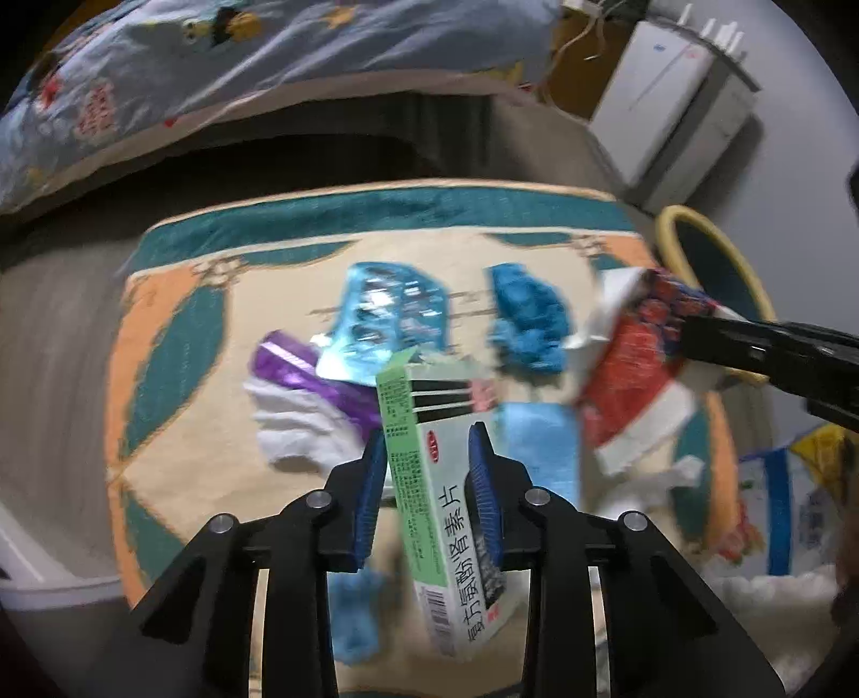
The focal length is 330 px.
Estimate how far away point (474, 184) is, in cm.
28.1
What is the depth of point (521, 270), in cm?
19.0
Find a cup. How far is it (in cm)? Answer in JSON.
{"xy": [628, 365], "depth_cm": 13.5}
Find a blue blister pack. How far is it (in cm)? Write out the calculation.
Location: (392, 317)
Edges: (336, 314), (449, 337)
Size in the image = √((449 − 336)² + (337 − 314)²) = 115 px
Real size ≈ 7.0 cm
Depth = focal length × real size ÷ size in the image = 330 × 7.0 ÷ 115 = 20.1 cm
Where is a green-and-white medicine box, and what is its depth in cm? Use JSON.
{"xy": [430, 510], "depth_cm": 9.6}
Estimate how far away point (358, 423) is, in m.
0.16
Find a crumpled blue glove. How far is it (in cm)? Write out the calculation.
Location: (529, 322)
Edges: (529, 273), (531, 374)
Size in the image = √((531 − 529)² + (374 − 273)²) = 101 px
Real size ≈ 6.3 cm
Depth = focal length × real size ÷ size in the image = 330 × 6.3 ÷ 101 = 20.6 cm
